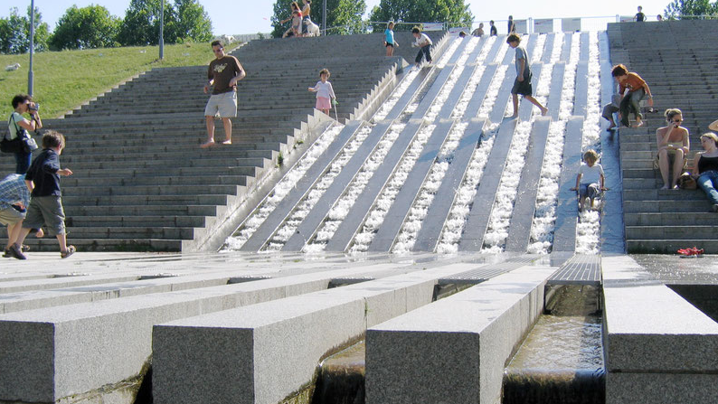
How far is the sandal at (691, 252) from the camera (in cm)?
896.9
